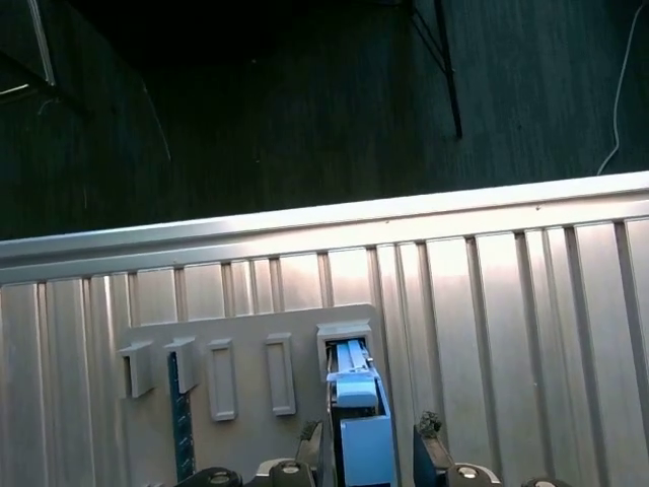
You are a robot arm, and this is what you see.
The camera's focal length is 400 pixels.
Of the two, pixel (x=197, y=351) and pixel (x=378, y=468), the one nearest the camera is pixel (x=378, y=468).
